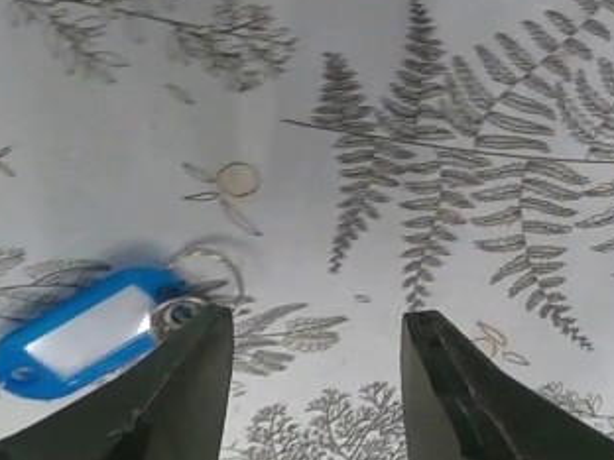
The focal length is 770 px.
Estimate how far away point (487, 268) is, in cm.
17.6
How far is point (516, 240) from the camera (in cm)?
17.3
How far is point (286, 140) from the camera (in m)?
0.157
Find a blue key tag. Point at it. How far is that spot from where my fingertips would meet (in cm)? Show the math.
Where the fingertips would meet: at (311, 329), depth ~ 14.9 cm
Blue key tag: at (105, 327), depth ~ 17.4 cm
Ahead = object depth - fingertip depth = 17.4 - 14.9 = 2.5 cm
Right of the fingertips ~ -4.8 cm
Down from the fingertips ~ 0.3 cm
Total distance = sqrt(ahead**2 + right**2 + down**2) = sqrt(2.5**2 + (-4.8)**2 + 0.3**2) = 5.4 cm
